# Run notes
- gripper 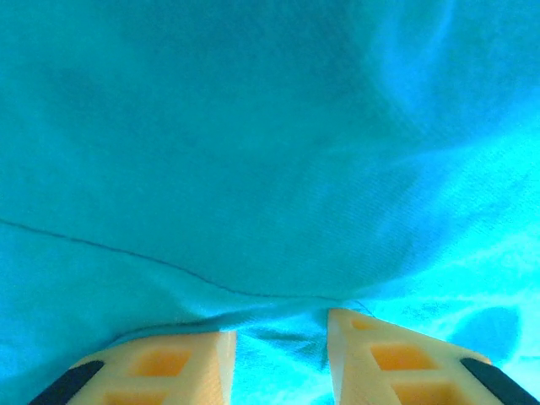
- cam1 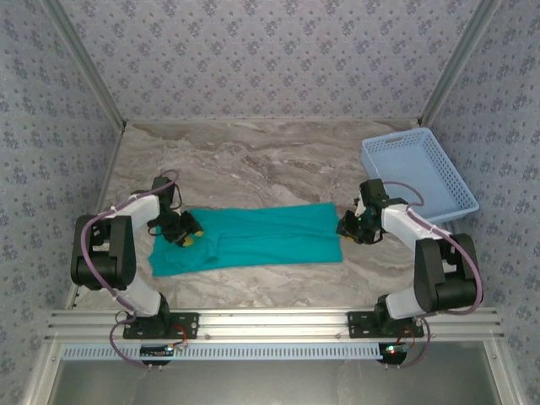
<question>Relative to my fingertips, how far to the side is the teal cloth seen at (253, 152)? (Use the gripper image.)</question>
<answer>I'd say 5 millimetres left.</answer>
